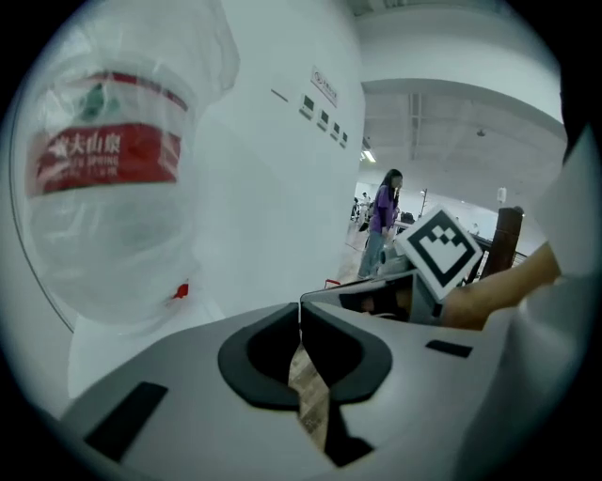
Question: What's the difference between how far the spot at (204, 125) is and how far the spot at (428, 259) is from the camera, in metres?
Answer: About 0.16 m.

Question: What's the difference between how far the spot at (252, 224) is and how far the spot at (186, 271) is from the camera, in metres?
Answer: About 0.26 m.

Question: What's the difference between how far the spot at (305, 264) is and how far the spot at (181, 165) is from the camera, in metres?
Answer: About 0.66 m.

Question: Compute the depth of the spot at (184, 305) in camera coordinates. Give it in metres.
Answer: About 0.18 m.

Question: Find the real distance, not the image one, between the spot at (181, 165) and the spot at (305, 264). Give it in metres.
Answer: About 0.72 m.

